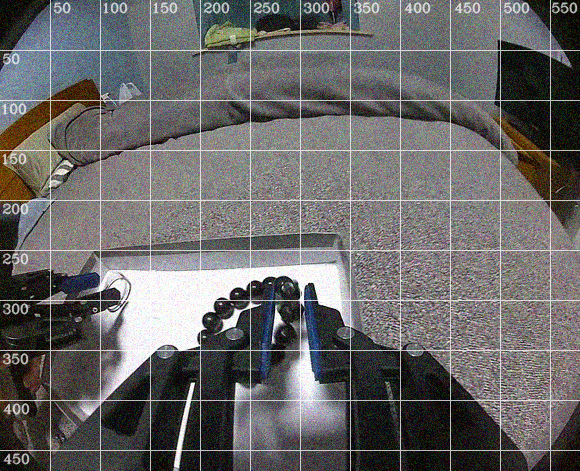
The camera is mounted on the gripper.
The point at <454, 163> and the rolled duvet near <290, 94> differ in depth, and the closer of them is the point at <454, 163>.
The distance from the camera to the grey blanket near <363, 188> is 10.0 inches.
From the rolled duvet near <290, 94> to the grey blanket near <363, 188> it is 13.9 inches.
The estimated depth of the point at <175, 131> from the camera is 20.8 inches.
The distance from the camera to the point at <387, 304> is 6.0 inches.
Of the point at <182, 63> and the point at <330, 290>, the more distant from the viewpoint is the point at <182, 63>.
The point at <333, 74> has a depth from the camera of 16.9 inches.
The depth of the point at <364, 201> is 9.3 inches.
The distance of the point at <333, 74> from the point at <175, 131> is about 17.8 inches.
